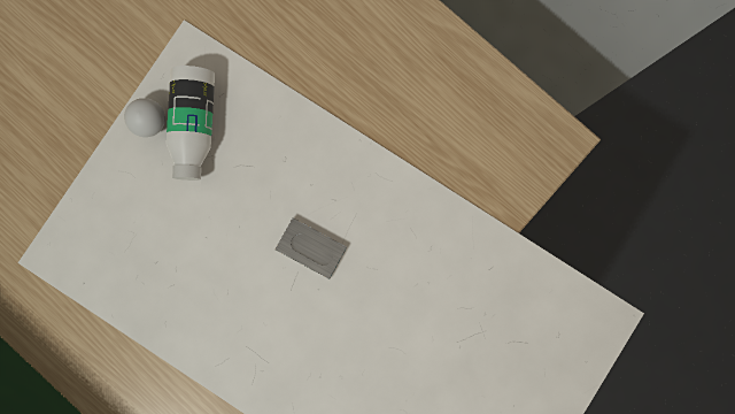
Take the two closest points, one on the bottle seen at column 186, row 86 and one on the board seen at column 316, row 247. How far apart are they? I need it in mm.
107

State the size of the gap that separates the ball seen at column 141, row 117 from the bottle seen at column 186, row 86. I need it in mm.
6

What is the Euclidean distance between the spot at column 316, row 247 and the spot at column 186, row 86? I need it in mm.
221

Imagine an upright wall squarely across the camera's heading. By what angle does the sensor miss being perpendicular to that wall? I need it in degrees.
4

